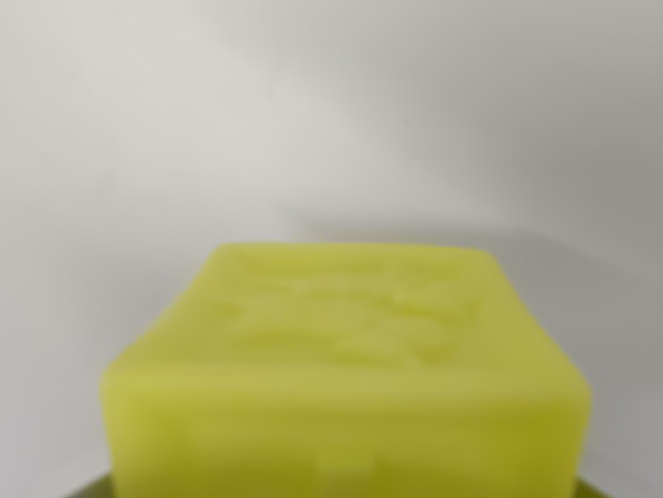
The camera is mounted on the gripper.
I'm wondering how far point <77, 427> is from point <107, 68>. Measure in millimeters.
95 millimeters.
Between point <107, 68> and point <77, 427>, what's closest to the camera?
Point <107, 68>.
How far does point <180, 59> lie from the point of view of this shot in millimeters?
133 millimeters.
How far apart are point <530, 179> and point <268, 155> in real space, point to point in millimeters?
62 millimeters.
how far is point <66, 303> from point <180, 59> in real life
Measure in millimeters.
68 millimeters.
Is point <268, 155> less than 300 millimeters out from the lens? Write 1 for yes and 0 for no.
1
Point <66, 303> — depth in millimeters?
152 millimeters.
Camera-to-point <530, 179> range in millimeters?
137 millimeters.
